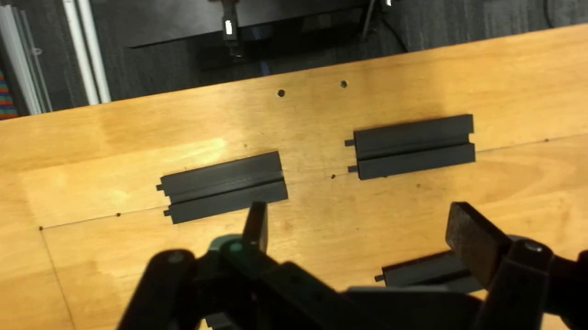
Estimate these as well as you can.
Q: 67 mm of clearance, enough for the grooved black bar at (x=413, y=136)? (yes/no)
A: Yes
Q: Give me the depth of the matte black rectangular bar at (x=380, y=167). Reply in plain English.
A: 439 mm from the camera.
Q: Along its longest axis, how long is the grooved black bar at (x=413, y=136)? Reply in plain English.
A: My estimate is 156 mm.
